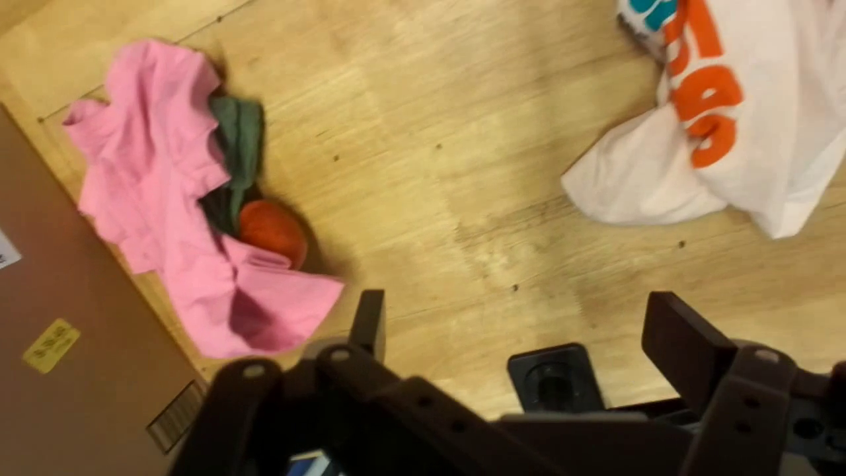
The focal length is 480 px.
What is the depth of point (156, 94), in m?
0.40
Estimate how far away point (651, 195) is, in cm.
34.9
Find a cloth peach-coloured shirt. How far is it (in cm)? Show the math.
Position in the image: (251, 305)
Opposite edges: (107, 75), (274, 352)
Apparent size = sqrt((274 - 107)**2 + (352 - 75)**2) = 323 px
True size ~ 27.8 cm
Depth = focal length * true size / apparent size = 480 * 27.8 / 323 = 41.3 cm
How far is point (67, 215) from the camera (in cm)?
49.5
